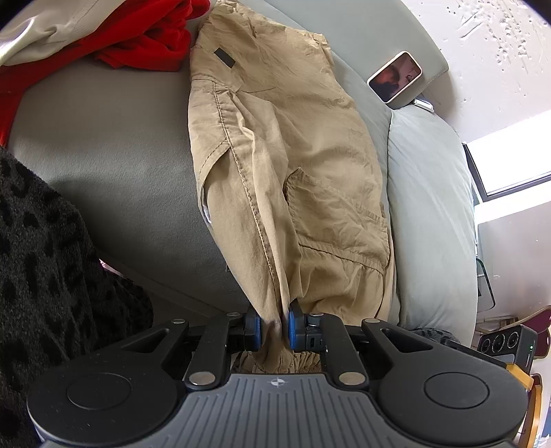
Operator: Next, the distance between the grey sofa at (114,161) and the grey cushion at (430,206).
a. 230 centimeters
b. 49 centimeters
c. 106 centimeters
d. 502 centimeters
Robot: b
Operator: Can you tell how far the phone at (394,77) is from the camera?
a. 51 centimeters
b. 103 centimeters
Robot: a
Operator: From the camera's point of view, how much farther is the grey cushion at (430,206) than the grey sofa at (114,161)?
a. 27 centimeters
b. 42 centimeters
Robot: a
Operator: Which is nearer to the camera, would you say: the point at (420,58) or the point at (353,187)?
a. the point at (353,187)
b. the point at (420,58)
Robot: a
Operator: Checking: how far is the point at (345,98) from the point at (277,289)?
a. 20 centimeters
b. 35 centimeters
c. 59 centimeters
d. 101 centimeters
Robot: b
Operator: Please give distance of the phone at (394,77) from the point at (234,145).
a. 29 centimeters
b. 62 centimeters
Robot: b
